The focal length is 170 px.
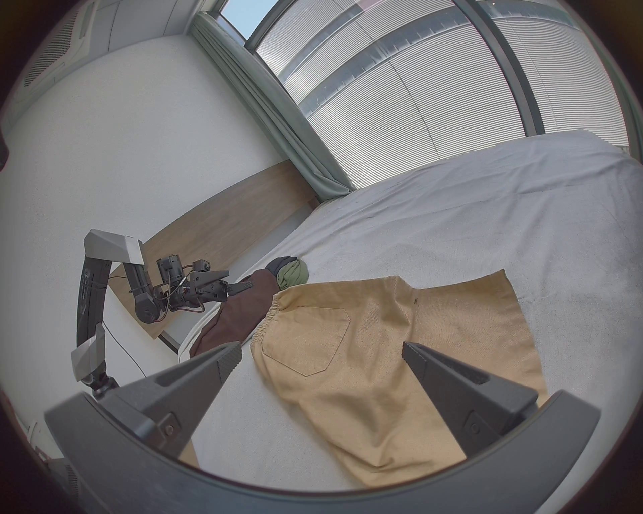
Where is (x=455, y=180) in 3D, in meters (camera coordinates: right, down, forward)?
(0.475, -0.270, 0.487)

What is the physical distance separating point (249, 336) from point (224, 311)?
6.08 inches

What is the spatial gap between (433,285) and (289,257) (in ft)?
1.612

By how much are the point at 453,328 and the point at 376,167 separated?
1.207 m

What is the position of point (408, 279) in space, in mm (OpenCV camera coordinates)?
(158, 40, 292)

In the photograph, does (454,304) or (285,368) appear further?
(285,368)

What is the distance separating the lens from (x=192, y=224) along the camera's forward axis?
812mm

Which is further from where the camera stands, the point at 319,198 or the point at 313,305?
the point at 319,198

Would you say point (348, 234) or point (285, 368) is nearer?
point (285, 368)

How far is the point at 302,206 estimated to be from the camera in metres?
1.351

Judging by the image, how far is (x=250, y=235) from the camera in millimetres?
1034

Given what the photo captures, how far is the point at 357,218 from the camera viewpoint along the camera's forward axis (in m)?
0.673

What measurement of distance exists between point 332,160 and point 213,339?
49.74 inches

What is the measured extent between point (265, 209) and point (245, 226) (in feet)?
0.627

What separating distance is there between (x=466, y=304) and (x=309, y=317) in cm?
26.0

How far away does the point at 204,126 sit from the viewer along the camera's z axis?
897mm

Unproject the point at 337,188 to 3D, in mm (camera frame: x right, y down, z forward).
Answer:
(128, -515, 1253)

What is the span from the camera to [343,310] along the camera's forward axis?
0.284 m

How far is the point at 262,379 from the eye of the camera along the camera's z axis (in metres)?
0.280

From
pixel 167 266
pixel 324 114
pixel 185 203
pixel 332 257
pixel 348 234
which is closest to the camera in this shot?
pixel 167 266

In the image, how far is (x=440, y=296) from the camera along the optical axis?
8.45 inches

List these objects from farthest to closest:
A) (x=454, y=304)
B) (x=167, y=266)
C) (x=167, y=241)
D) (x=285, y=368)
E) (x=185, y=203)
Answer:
(x=185, y=203), (x=167, y=241), (x=167, y=266), (x=285, y=368), (x=454, y=304)

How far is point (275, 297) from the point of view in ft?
1.324
